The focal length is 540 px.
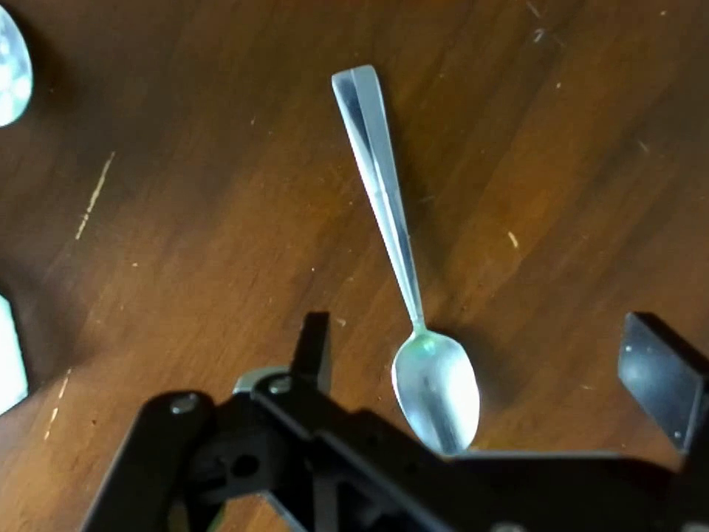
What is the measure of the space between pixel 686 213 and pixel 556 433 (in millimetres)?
112

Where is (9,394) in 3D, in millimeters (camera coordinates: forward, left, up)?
(230, 142, -53)

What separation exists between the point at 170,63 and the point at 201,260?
73mm

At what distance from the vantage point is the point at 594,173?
0.695 feet

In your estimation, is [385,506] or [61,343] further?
[61,343]

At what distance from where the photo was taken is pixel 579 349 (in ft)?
0.772

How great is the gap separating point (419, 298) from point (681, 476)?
14.8 cm

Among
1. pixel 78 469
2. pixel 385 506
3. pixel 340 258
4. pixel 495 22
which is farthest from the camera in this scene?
pixel 78 469

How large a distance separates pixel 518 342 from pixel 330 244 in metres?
0.092

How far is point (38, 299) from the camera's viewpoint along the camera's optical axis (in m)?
0.220

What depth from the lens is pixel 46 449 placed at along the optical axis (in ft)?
0.790

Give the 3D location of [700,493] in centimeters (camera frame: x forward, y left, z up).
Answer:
(7.4, -4.9, -3.2)

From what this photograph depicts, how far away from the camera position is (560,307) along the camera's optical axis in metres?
0.229

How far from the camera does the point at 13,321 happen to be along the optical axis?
22.2 centimetres

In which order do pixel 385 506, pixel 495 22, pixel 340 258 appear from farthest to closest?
pixel 340 258
pixel 495 22
pixel 385 506

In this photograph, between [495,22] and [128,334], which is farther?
[128,334]

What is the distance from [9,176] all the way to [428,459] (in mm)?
194

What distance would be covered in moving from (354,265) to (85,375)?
4.79 inches

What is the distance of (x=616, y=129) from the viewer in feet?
0.678

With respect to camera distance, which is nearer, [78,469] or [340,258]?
[340,258]

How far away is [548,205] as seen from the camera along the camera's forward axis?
0.215 meters

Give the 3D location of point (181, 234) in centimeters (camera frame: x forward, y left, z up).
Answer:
(21.4, 6.7, 1.2)

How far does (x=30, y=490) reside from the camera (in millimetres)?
247
